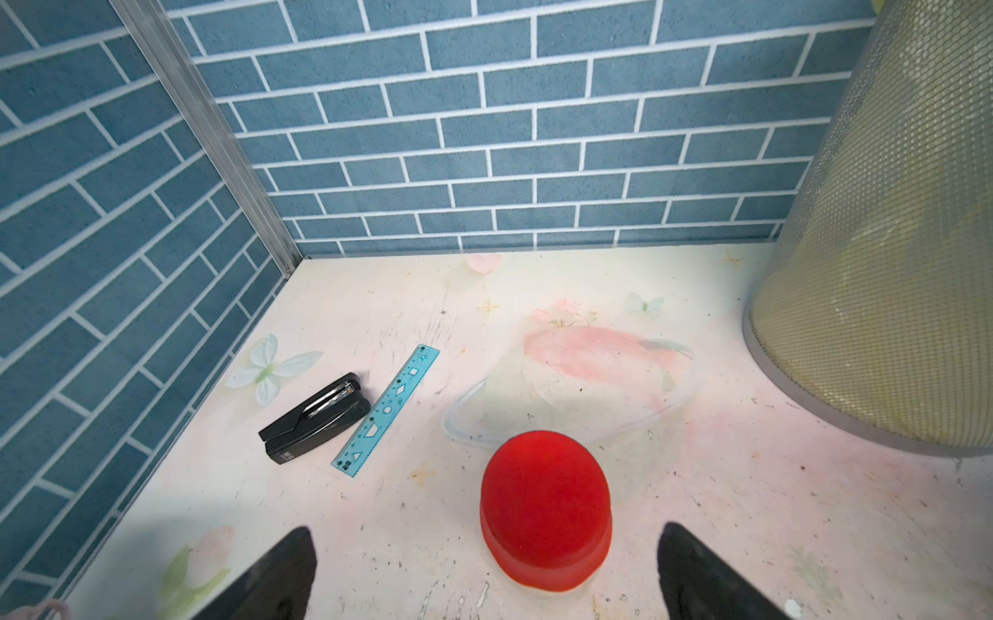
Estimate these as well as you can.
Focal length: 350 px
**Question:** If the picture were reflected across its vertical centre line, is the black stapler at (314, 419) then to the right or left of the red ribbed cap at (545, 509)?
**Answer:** right

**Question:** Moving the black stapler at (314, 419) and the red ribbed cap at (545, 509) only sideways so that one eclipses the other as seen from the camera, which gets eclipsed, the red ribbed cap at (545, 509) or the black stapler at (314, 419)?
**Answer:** the black stapler

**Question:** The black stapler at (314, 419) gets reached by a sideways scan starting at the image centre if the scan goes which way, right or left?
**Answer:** left

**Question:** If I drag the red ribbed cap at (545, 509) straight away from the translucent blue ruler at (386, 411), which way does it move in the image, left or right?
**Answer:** right

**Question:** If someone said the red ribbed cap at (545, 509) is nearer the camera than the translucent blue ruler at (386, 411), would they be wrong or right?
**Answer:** right

